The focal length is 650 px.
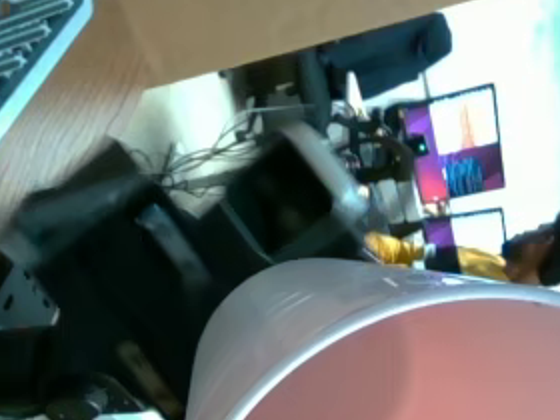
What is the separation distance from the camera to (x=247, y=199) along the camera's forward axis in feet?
0.868

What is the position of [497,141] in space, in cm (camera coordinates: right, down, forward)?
(124.9, -39.6, 409.7)

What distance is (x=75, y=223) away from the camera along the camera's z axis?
26.1cm

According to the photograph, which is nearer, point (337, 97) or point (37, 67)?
point (37, 67)

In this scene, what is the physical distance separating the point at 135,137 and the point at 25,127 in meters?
2.250

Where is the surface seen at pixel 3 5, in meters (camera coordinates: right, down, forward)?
(-0.255, -0.190, 0.578)

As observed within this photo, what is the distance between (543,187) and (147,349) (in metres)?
4.367

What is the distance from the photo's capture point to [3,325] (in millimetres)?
489

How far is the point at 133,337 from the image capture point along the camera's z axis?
0.899ft

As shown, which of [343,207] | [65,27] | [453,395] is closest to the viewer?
[453,395]

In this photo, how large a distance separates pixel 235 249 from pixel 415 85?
13.044 ft

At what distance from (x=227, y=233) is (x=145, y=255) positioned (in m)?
0.038

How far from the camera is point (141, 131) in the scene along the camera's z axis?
9.492ft

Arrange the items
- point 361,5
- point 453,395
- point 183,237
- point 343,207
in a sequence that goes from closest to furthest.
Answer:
point 453,395
point 343,207
point 183,237
point 361,5

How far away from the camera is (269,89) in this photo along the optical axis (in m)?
4.072

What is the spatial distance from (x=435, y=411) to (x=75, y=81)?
65.8cm

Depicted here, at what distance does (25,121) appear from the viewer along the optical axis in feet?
1.996

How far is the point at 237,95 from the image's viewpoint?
4195mm

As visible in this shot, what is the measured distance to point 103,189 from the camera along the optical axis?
0.254 m

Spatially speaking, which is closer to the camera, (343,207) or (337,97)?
(343,207)

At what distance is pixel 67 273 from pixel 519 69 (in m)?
4.100

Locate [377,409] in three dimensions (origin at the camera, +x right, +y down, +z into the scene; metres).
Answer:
(0.021, 0.044, 0.145)

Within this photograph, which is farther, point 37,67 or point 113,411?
point 37,67
